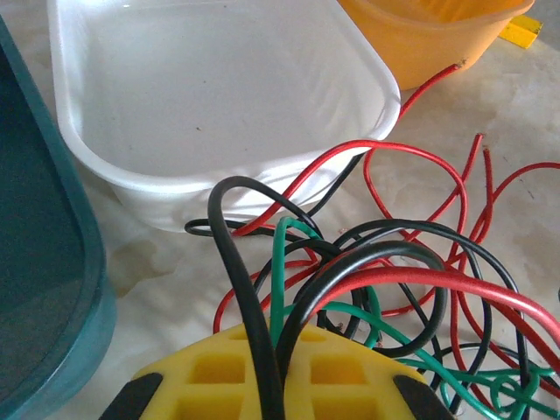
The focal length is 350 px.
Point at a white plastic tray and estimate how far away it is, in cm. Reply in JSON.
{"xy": [181, 94], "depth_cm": 24.5}
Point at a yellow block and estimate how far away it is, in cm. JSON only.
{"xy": [521, 31], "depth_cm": 33.1}
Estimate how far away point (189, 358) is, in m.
0.070
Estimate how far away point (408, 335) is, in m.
0.178
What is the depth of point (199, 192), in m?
0.139
